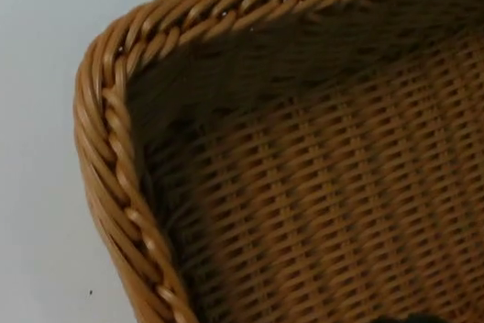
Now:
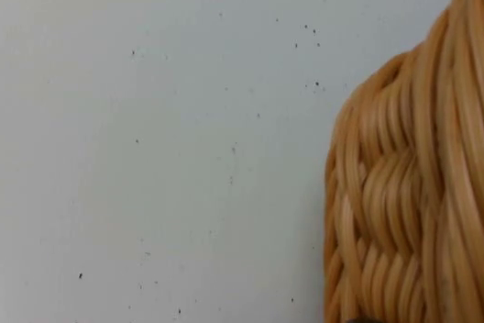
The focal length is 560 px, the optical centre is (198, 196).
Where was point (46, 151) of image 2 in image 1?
[48, 200]
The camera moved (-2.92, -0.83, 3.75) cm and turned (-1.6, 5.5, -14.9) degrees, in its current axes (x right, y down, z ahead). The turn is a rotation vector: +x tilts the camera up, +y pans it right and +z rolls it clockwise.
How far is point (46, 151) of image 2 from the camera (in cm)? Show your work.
In image 1: (48, 200)
Lens distortion: small
Without the rotation = (48, 200) rotated by (1.6, -5.5, 14.9) degrees = (-5, 137)
Shift in x = -5 - 46 = -51 px
Pixels from centre = -5 - 198 = -203 px
Depth = (focal length * move right - pixels from centre * move ahead) / shift = (560 * (-2.92) - (-203) * 3.75) / (-51) = (-1635.2 - (-761.25)) / (-51) = -873.95 / (-51) = 17.1 cm
